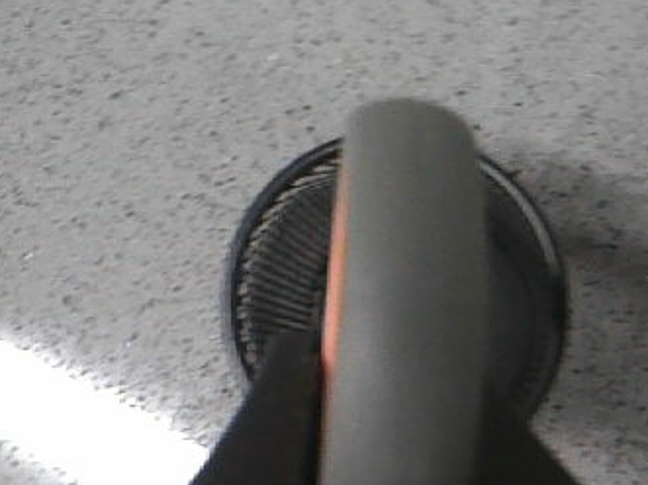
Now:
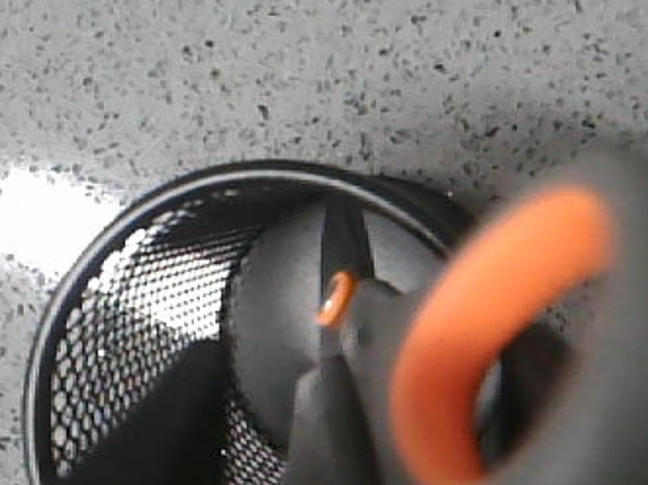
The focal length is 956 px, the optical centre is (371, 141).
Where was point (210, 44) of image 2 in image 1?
[310, 104]
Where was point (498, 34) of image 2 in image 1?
[520, 101]
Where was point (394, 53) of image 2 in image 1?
hidden
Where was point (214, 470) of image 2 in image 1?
on the gripper
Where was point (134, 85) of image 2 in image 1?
[251, 133]
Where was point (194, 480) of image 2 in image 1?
on the gripper
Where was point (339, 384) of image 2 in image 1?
on the gripper
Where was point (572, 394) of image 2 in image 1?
on the gripper
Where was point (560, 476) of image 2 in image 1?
on the gripper
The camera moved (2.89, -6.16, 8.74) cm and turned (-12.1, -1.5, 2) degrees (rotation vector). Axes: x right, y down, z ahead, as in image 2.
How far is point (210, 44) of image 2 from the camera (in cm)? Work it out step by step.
In image 1: (310, 104)
Lens distortion: small
Without the rotation = (310, 104) rotated by (12.1, 1.5, -2) degrees = (329, -101)
Parallax in y = -101 - 44 = -145 px
Pixels from centre = -101 - 141 = -242 px
Depth = (focal length * move down - pixels from centre * move ahead) / parallax = (956 * (-6.16) - (-242) * 8.74) / (-145) = (-5888.96 - (-2115.08)) / (-145) = -3773.88 / (-145) = 26.0 cm
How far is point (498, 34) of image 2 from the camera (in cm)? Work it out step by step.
In image 1: (520, 101)
Lens distortion: small
Without the rotation = (520, 101) rotated by (12.1, 1.5, -2) degrees = (546, -113)
Parallax in y = -113 - 34 = -147 px
Pixels from centre = -113 - 141 = -254 px
Depth = (focal length * move down - pixels from centre * move ahead) / parallax = (956 * (-6.16) - (-254) * 8.74) / (-147) = (-5888.96 - (-2219.96)) / (-147) = -3669 / (-147) = 25.0 cm
